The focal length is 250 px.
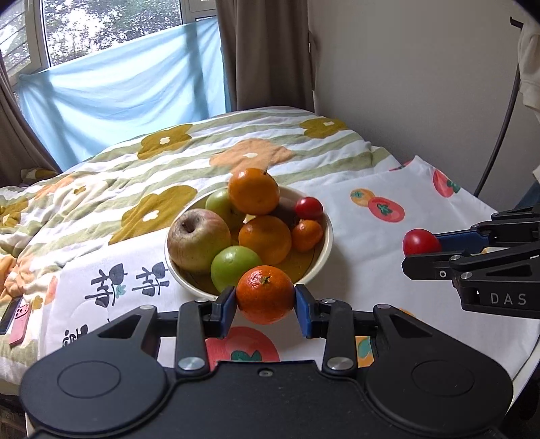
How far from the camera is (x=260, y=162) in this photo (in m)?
0.842

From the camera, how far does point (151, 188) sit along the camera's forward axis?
78.4 cm

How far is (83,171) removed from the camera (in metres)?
0.917

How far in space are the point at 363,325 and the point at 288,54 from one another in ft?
5.153

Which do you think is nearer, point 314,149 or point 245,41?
point 314,149

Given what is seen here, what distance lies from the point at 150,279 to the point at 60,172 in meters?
1.548

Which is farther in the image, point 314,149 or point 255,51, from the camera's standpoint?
point 255,51

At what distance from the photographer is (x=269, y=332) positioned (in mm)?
241

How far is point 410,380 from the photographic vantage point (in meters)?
0.049

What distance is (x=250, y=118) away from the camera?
1118mm

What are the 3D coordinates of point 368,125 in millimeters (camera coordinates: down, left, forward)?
(-538, -504, 1082)

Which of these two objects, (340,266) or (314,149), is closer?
(340,266)

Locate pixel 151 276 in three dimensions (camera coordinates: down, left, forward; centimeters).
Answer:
(5.4, 14.9, 29.8)

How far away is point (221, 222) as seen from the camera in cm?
27.0

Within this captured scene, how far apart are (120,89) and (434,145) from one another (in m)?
1.631

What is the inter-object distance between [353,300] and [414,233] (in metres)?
0.118

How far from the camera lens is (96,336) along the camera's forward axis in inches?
2.60

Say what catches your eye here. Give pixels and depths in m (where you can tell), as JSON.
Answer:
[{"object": "large apple", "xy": [198, 240], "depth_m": 0.249}, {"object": "cream bowl", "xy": [325, 249], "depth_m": 0.268}, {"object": "pink phone", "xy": [18, 318]}, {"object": "blue sheet", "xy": [118, 98], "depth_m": 1.139}, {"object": "small red tomato", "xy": [308, 208], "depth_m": 0.297}]
